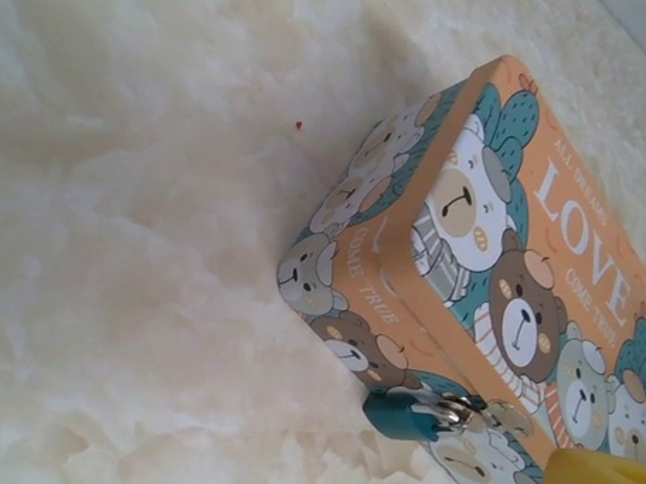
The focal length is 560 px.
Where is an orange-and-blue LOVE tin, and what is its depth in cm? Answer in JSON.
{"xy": [483, 282], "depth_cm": 19.3}
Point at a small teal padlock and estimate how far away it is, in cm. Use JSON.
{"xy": [405, 416], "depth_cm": 23.4}
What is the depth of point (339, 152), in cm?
26.8
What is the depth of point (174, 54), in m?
0.222
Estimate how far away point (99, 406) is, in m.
0.182
